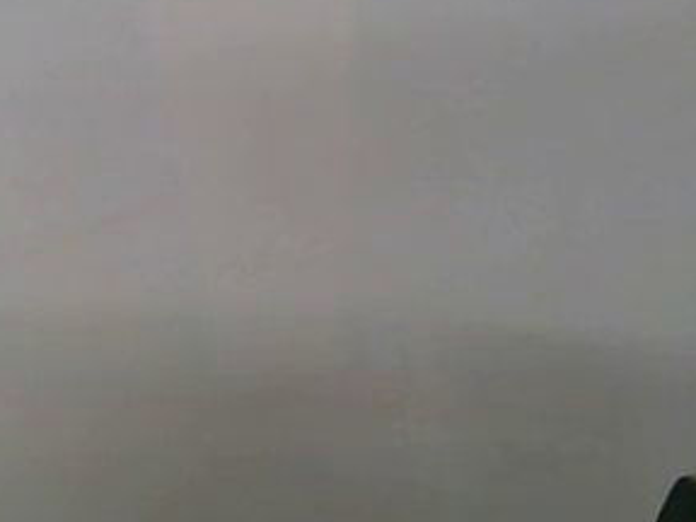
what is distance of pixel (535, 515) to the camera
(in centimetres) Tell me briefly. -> Measured from the camera, pixel (535, 515) is 16.2 centimetres away.
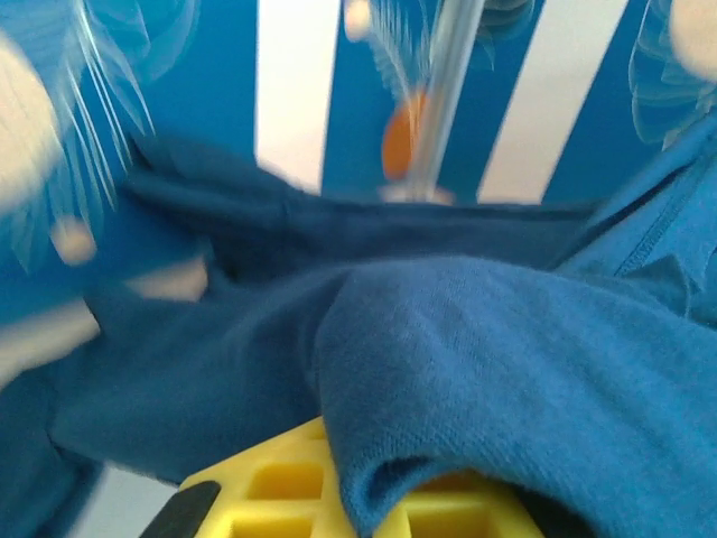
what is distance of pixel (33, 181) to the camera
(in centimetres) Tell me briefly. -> Measured from the camera, pixel (33, 181) is 39.7 centimetres away.
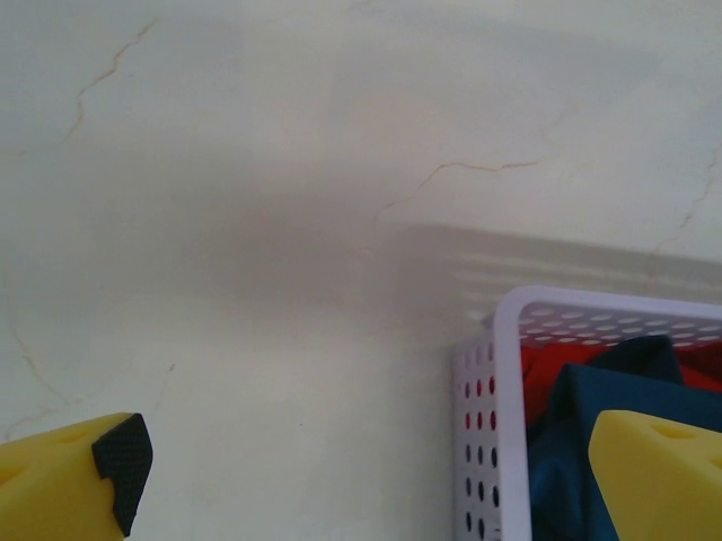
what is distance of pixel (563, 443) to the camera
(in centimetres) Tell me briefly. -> Measured from the camera, pixel (563, 443) is 19.6 centimetres away.
